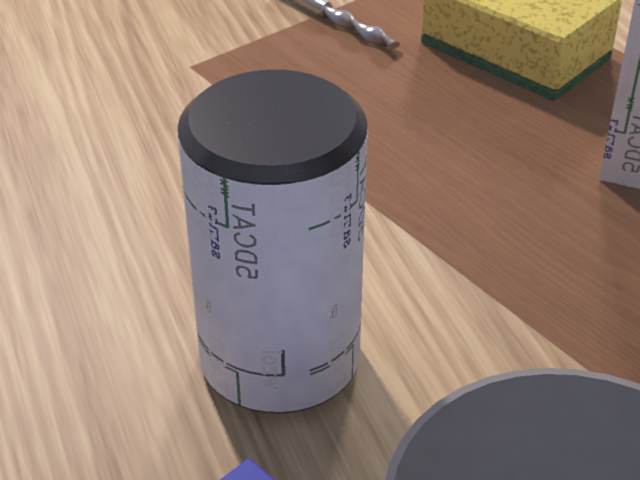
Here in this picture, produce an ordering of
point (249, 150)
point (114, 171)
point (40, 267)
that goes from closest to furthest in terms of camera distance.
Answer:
point (249, 150) < point (40, 267) < point (114, 171)

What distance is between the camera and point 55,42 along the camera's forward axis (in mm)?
669

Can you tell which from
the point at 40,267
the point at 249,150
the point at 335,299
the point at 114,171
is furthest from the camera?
the point at 114,171

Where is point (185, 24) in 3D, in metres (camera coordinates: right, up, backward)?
(-0.079, 0.127, -0.685)

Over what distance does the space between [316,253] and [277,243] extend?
16mm

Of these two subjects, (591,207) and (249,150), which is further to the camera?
(591,207)

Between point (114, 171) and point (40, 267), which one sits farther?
point (114, 171)

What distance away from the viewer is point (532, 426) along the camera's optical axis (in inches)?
16.82

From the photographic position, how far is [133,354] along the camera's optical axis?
48.2 cm

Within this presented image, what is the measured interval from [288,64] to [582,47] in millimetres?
161

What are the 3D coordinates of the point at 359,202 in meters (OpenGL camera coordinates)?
(0.014, 0.013, -0.409)

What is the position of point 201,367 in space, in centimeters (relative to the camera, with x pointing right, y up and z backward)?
(-4.8, -5.2, -46.8)

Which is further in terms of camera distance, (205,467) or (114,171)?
(114,171)

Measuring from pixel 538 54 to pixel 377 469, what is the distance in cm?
27.2

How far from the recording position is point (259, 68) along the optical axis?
0.65 metres

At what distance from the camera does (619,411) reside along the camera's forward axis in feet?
1.39

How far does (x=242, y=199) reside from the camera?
384mm

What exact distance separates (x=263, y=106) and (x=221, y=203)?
0.04 m

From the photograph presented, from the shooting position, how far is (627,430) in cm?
42.2

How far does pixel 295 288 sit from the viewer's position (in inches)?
16.14

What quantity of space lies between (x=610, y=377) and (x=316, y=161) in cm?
13.7

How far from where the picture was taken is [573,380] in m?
0.42

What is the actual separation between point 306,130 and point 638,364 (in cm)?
18.3
